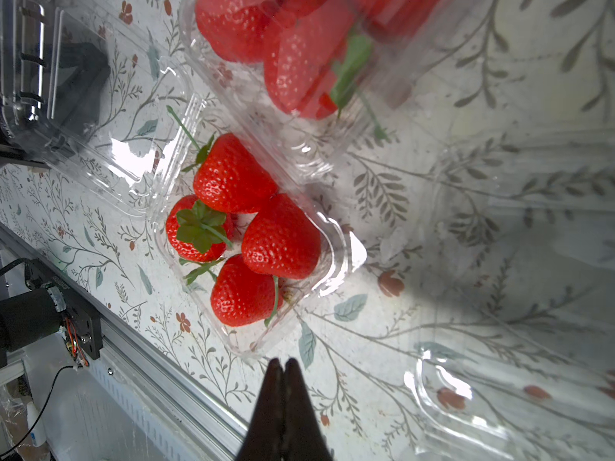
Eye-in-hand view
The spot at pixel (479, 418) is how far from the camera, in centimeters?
12.6 centimeters
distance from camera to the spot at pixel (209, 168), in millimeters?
126 millimeters
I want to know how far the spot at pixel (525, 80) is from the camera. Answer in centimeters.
9.6 centimeters
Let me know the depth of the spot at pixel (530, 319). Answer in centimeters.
11.0 centimeters
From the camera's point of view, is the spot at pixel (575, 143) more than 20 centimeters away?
nope
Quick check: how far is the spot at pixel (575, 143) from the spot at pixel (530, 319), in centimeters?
6.2 centimeters
